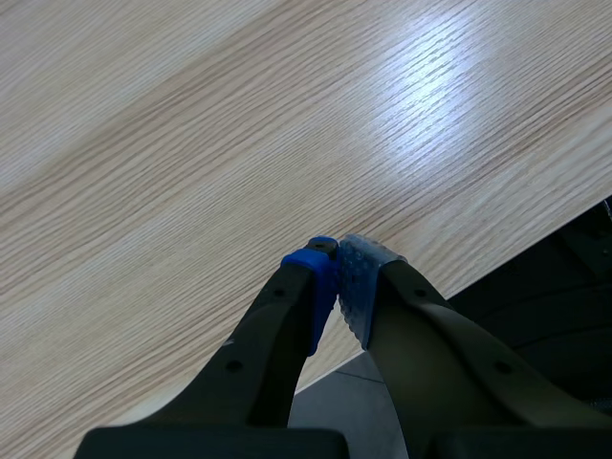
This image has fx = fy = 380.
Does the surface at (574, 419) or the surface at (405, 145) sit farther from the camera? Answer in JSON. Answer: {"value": "surface at (405, 145)"}
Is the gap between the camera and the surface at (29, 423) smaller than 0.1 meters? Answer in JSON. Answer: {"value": false}
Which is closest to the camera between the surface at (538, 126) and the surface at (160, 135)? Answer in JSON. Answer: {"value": "surface at (538, 126)"}
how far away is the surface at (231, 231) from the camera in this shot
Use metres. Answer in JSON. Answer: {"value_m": 0.194}
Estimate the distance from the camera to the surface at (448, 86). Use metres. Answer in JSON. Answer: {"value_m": 0.186}
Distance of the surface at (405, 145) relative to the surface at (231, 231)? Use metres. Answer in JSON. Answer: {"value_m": 0.097}
